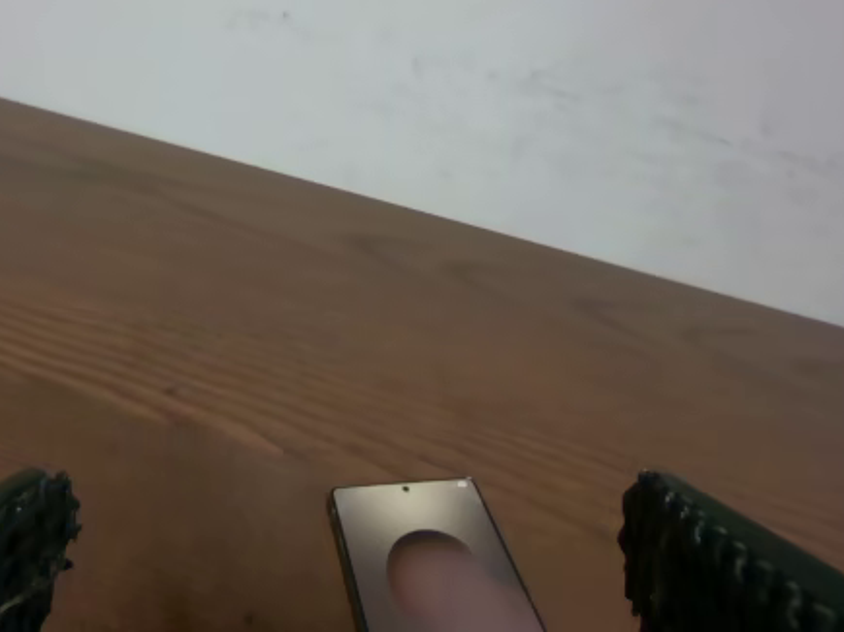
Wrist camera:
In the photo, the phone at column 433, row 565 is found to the right of the gripper.
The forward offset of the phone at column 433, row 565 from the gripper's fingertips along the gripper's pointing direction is 12 cm.
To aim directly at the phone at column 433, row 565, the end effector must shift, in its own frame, down.
